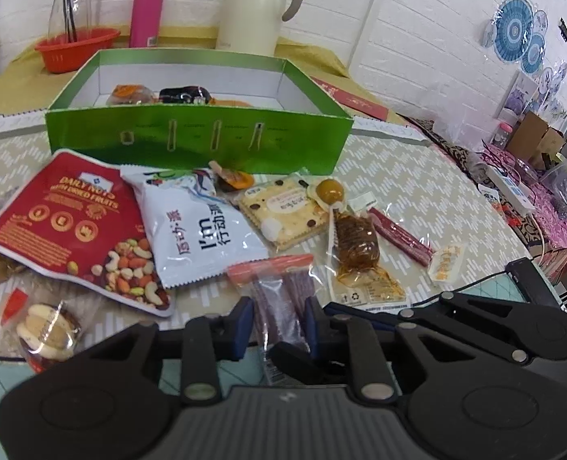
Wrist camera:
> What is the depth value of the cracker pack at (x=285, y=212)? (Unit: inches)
9.3 inches.
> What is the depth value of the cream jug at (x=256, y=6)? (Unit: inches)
18.7 inches.
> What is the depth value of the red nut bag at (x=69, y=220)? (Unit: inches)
5.9 inches.
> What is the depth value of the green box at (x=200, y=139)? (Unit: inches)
9.3 inches.
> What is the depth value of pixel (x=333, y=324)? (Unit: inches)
4.2 inches.
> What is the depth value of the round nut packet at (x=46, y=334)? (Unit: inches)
4.2 inches.
